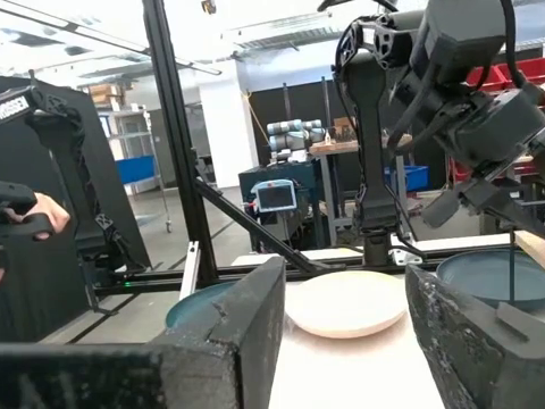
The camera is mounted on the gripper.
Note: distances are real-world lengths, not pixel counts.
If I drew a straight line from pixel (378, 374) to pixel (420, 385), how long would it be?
Roughly 5.1 cm.
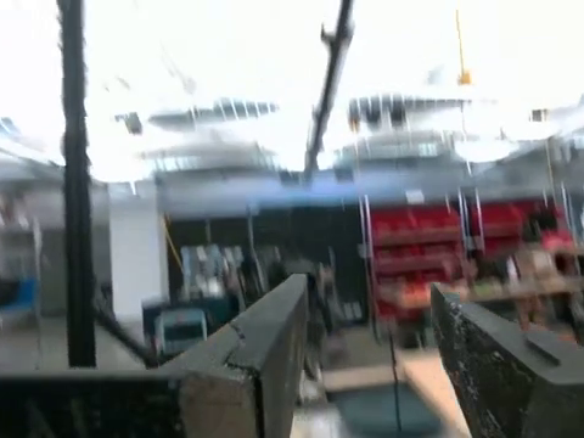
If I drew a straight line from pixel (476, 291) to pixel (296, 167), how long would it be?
Roughly 233.6 cm.
